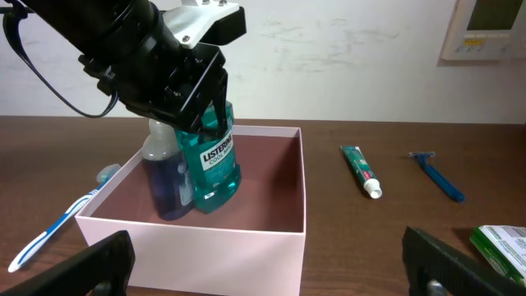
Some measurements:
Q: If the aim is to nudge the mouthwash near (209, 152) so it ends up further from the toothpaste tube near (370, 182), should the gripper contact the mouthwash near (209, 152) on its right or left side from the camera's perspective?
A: Right.
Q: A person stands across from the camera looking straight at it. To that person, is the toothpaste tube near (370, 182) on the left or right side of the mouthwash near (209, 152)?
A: Left.
